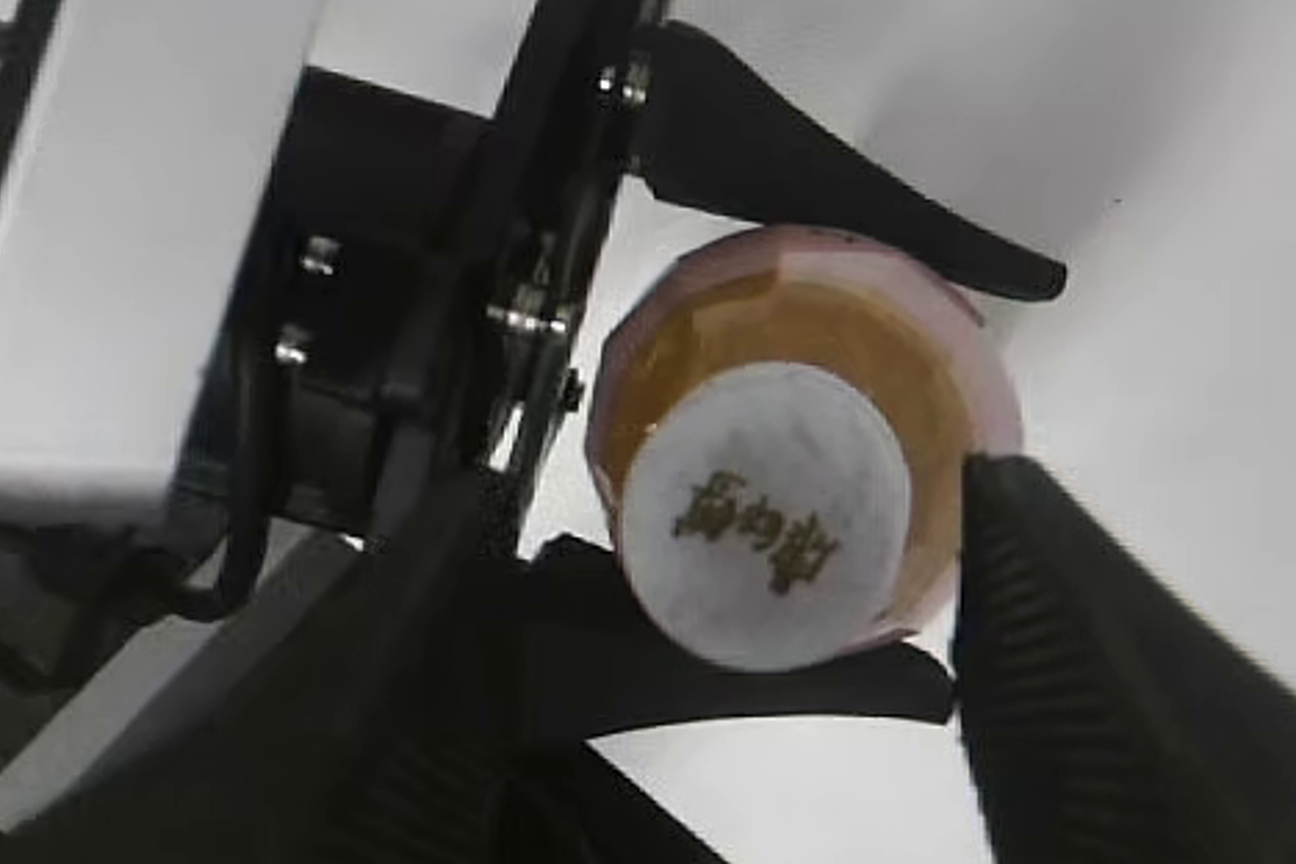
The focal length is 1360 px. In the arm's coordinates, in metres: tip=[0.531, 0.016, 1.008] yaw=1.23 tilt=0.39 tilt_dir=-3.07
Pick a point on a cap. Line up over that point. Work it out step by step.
Cap: pixel (771, 513)
Where the gripper would land: (759, 524)
Gap right in the picture ≈ 0.001 m
Gap up in the picture ≈ 0.001 m
Picture right, in the arm's axes = (cos(yaw), sin(yaw)) = (cos(1.23), sin(1.23)) = (0.334, 0.942)
Picture up, in the arm's axes = (-sin(yaw), cos(yaw)) = (-0.942, 0.334)
Move = gap right × picture right + gap up × picture up = 0.001 × (0.334, 0.942) + 0.001 × (-0.942, 0.334) = (-0.001, 0.001) m
New position = tip + move = (0.531, 0.016) + (-0.001, 0.001) = (0.530, 0.017) m
Distance to move = √((-0.001)² + 0.001²) = 0.001 m
Lined up already (within 0.02 m)? 0.001 < 0.02, so yes
